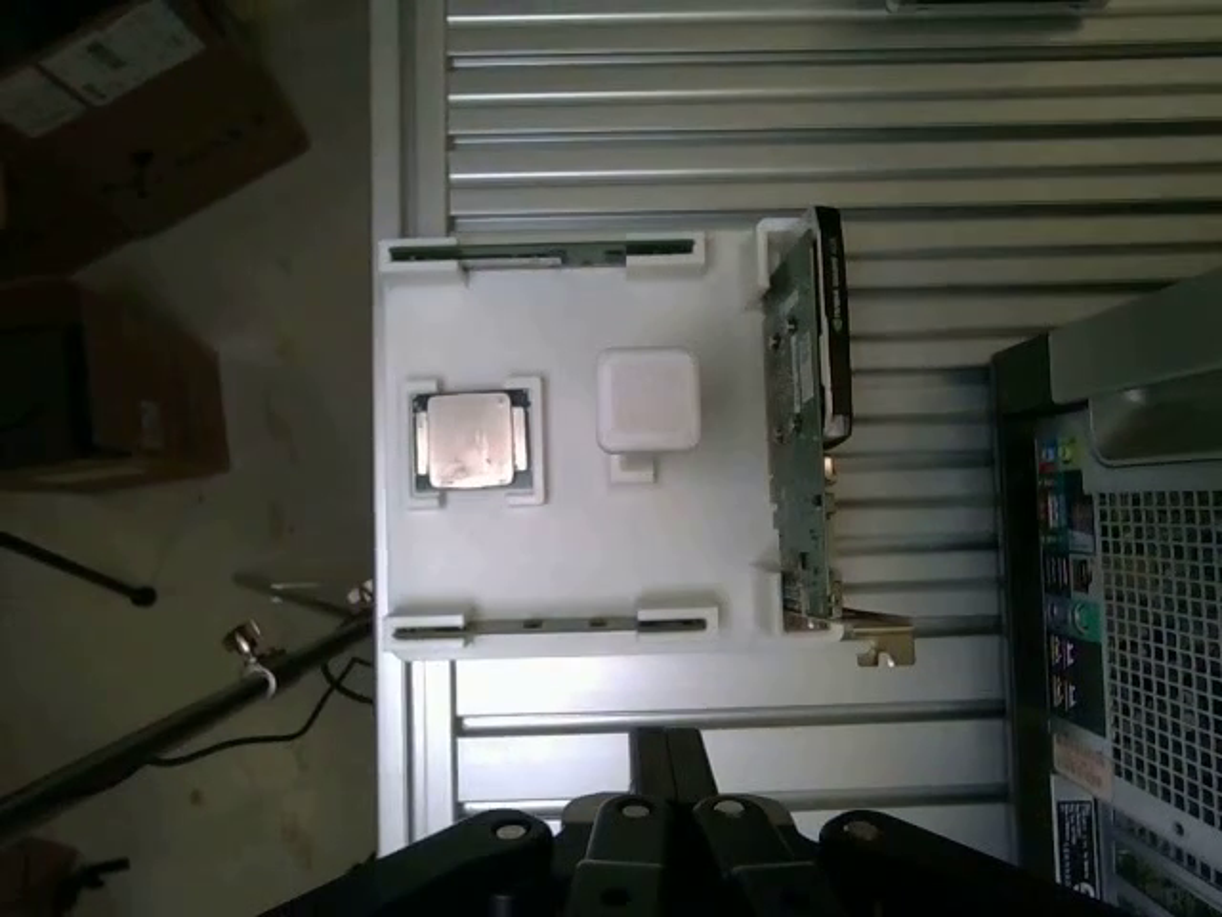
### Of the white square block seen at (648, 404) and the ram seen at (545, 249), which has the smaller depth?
The white square block.

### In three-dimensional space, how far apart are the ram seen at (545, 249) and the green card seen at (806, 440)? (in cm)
14.2 centimeters.

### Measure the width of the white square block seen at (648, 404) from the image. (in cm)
2.8 centimeters.

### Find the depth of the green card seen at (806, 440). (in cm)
28.7 centimeters.

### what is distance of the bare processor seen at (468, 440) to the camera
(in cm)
33.7 centimeters.

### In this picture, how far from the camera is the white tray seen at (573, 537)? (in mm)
346 millimeters.

